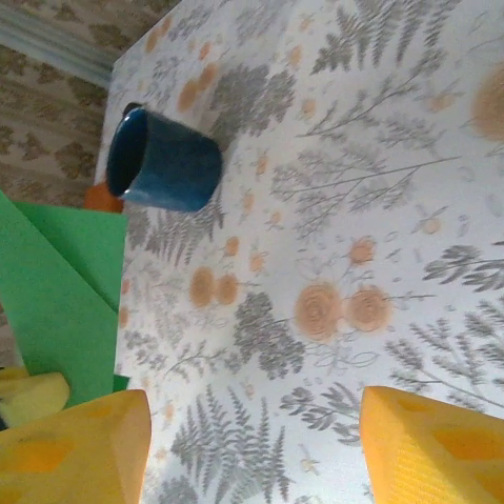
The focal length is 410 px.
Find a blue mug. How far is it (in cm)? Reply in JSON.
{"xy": [164, 165], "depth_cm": 36.4}
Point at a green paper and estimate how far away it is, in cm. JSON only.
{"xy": [63, 323], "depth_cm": 22.0}
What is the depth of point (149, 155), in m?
0.351
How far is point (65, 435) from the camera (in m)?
0.071
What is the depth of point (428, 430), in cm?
7.0
